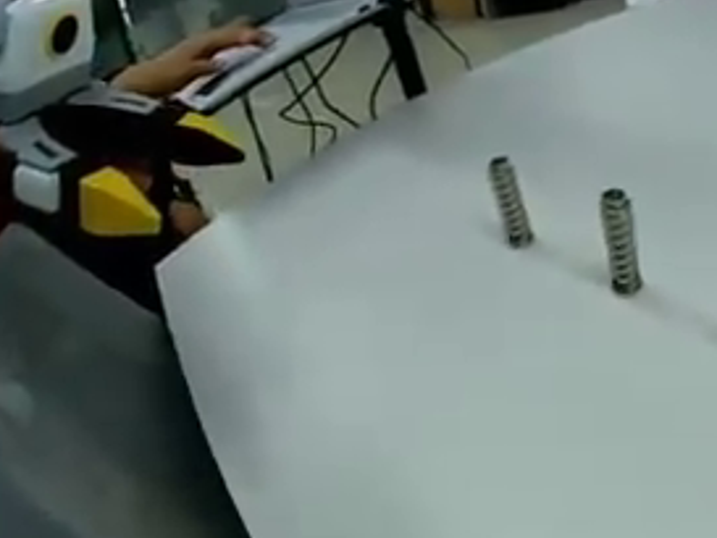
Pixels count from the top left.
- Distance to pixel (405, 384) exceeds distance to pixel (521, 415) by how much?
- roughly 50 millimetres
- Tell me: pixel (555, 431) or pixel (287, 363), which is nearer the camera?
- pixel (555, 431)
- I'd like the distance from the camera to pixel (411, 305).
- roughly 337 millimetres
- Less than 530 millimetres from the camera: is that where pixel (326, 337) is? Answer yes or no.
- yes
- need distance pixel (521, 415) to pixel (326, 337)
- roughly 150 millimetres
